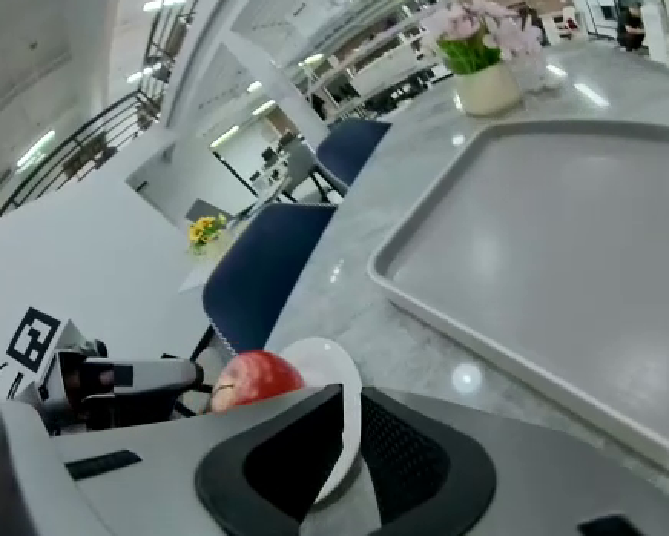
How far does the plate @ [327, 367] lie from the point of view of this shot? Round it.
21 cm
Based on this photo, what's the distance between pixel [484, 206] and the plate @ [327, 367]? Round it.
22 cm
Could you estimate how far pixel [562, 314] is from the camera? Round it.
10 cm
camera to pixel [276, 246] longer than camera to pixel [484, 206]? (Y/N)
Y
How long would a straight line from pixel [494, 312] to pixel [562, 314] be? Round it.
4 cm
Find the depth of pixel [566, 287]. Round it.
11 cm
Please determine whether pixel [171, 172] is closer to the camera than pixel [554, 209]. (Y/N)
N
what is distance of pixel [494, 312] to the camera
Round it.
14 cm
